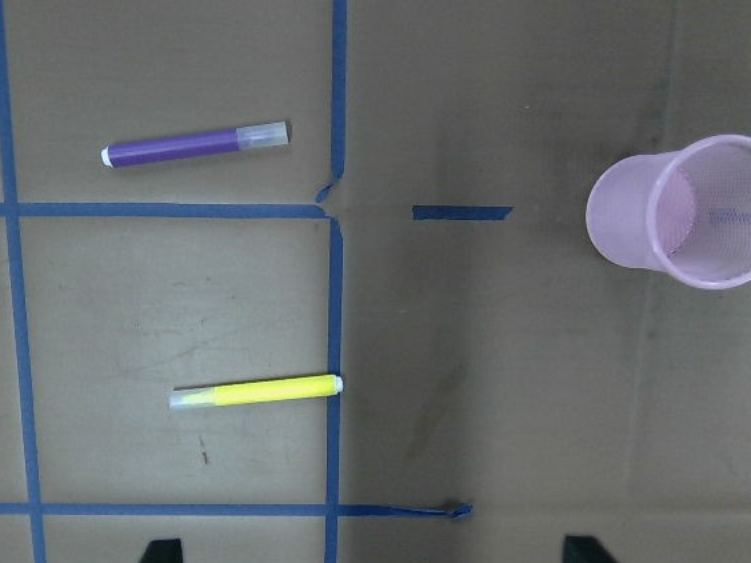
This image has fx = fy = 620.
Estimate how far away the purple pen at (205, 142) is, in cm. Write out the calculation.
True size ≈ 13.3 cm
Endpoints: (101, 157), (286, 132)
Size in the image = sqrt((286 - 101)^2 + (157 - 132)^2) = 187 px
Distance from the camera = focal length * true size / size in the image = 620 * 13.3 / 187 = 44.1 cm
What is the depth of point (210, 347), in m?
0.47
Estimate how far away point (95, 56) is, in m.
0.44
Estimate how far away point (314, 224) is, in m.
0.46
